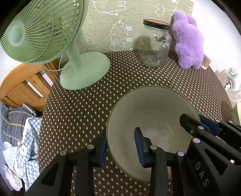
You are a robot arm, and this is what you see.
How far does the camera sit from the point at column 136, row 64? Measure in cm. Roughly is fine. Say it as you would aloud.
twenty-six centimetres
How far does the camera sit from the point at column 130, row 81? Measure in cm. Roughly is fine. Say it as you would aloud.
twenty-three centimetres
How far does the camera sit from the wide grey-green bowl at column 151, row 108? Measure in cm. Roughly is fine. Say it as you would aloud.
thirteen centimetres
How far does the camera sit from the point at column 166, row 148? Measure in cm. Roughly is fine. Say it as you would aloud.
thirteen centimetres
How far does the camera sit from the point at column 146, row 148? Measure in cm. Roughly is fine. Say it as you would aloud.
seven centimetres
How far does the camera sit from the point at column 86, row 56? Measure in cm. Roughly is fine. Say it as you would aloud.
twenty-six centimetres
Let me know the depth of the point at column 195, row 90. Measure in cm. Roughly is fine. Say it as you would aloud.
twenty-one centimetres
